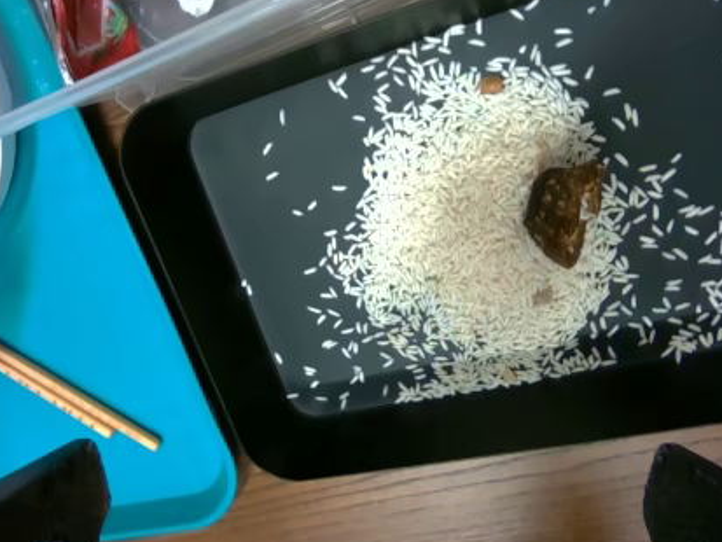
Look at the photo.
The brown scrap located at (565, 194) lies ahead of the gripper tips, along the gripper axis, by 0.137 m.
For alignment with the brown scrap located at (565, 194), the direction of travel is right.
